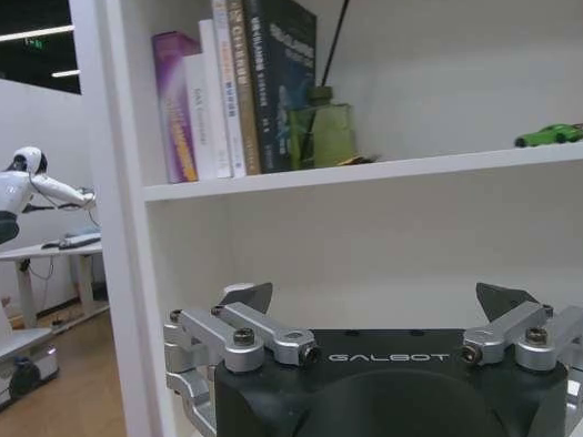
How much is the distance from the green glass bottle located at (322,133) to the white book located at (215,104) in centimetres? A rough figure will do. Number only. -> 15
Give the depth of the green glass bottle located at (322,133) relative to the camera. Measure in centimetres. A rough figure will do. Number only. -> 62
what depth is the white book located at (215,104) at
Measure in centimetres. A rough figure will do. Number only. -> 57
